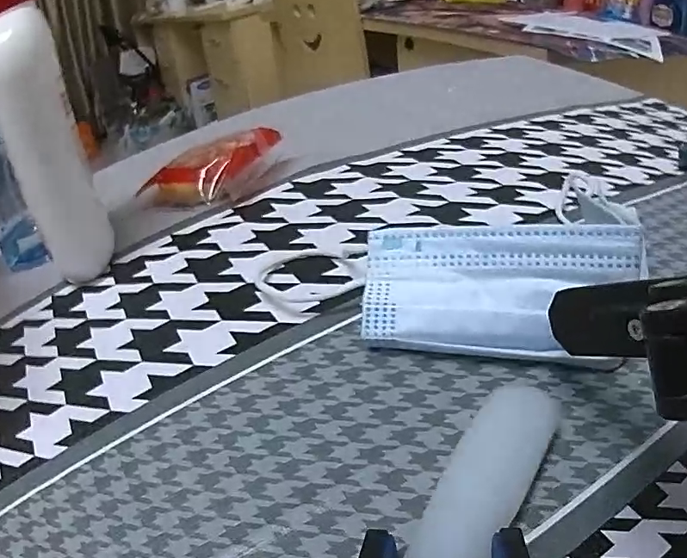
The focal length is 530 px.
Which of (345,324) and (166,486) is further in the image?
(345,324)

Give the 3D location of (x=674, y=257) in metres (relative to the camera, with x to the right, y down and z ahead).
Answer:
(0.146, -0.017, 0.207)

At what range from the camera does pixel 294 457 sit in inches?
5.84

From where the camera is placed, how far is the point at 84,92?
2967 millimetres

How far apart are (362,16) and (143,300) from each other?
0.840 metres

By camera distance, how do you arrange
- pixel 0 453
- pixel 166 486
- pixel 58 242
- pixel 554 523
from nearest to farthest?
pixel 554 523, pixel 166 486, pixel 0 453, pixel 58 242

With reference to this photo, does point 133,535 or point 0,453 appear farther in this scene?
point 0,453

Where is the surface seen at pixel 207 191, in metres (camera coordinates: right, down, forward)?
(-0.075, -0.050, 0.282)

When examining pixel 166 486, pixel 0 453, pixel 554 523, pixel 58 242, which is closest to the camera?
pixel 554 523

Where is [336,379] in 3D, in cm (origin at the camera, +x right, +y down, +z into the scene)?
(-0.3, 3.3, 17.1)

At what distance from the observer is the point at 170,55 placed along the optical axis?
230.0 cm

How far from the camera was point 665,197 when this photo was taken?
25.4 centimetres

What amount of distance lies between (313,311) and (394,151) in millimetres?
154

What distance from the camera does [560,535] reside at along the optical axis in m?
0.115

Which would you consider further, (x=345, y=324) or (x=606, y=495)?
(x=345, y=324)

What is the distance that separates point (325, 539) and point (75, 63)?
11.682ft

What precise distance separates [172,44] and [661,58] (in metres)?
2.193

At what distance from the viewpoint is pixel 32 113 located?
20.1 cm

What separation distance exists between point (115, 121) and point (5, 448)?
323.9cm

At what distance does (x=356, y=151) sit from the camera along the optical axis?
0.325 meters

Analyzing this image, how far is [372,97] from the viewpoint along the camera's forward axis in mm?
421

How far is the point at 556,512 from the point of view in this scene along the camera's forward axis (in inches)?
4.74

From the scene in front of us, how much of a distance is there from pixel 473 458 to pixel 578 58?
1.971 ft
